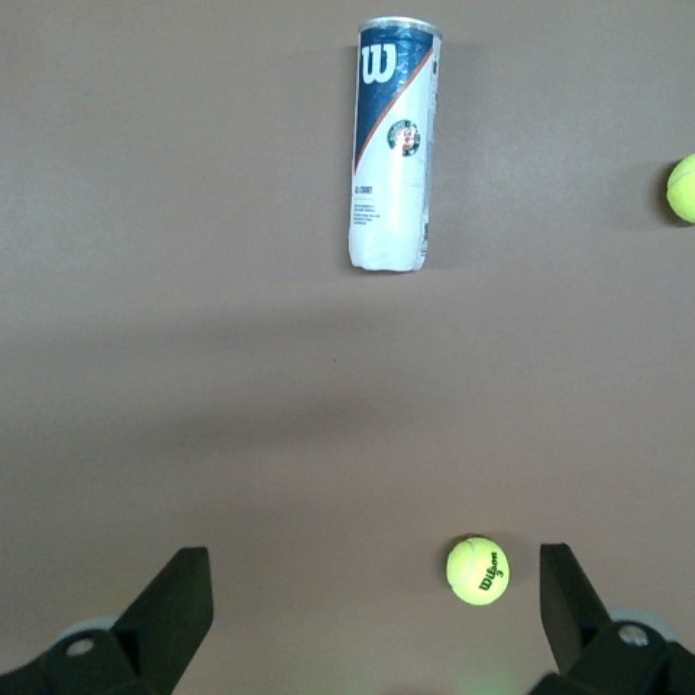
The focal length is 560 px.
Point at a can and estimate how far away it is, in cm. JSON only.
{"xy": [398, 47], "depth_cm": 46.4}
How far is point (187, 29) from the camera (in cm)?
52.5
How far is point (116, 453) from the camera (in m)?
0.614
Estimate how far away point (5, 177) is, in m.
0.551
